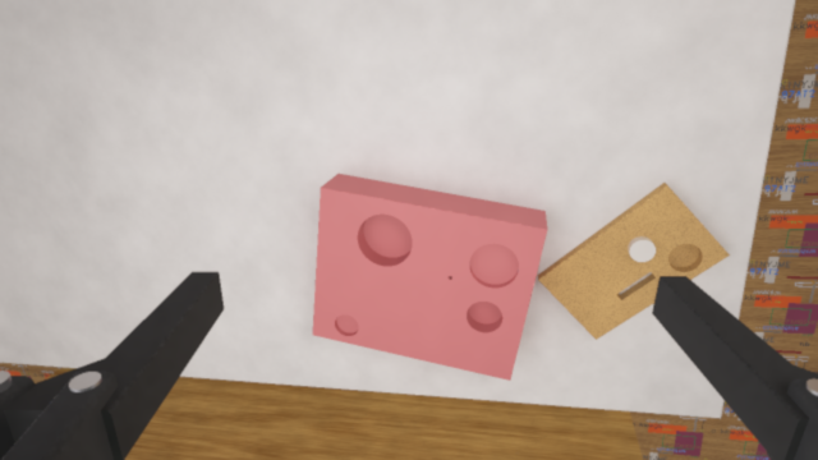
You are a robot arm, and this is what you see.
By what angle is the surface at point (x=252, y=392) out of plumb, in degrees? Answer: 0°.
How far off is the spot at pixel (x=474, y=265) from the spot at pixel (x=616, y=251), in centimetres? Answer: 13 cm.
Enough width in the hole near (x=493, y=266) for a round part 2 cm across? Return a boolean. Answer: True
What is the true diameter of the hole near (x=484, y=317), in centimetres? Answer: 3 cm.
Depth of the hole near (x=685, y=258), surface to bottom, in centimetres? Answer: 1 cm.
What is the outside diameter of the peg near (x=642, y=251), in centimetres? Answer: 2 cm.
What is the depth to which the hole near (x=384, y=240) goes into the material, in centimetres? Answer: 2 cm.
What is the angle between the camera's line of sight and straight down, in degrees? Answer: 25°.
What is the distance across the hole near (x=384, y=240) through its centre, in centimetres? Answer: 5 cm.
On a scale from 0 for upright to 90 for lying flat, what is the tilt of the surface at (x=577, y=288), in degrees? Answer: 90°.
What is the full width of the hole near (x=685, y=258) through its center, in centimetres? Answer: 3 cm.
